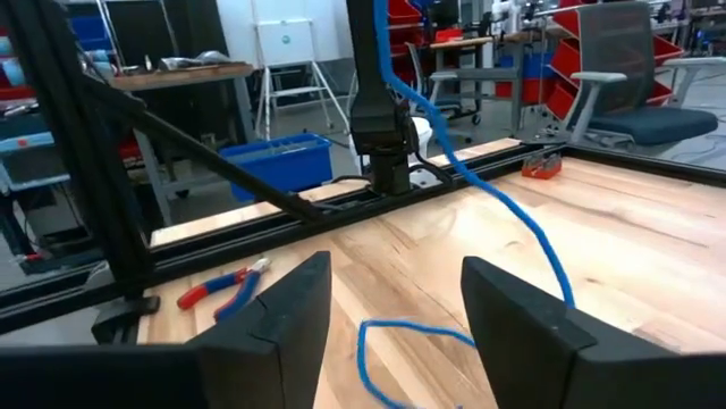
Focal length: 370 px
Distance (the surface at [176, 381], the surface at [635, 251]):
0.460 meters
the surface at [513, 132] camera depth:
3.419 meters
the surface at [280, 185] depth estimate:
1.911 meters
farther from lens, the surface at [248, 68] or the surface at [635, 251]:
The surface at [248, 68]
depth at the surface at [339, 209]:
0.512 meters
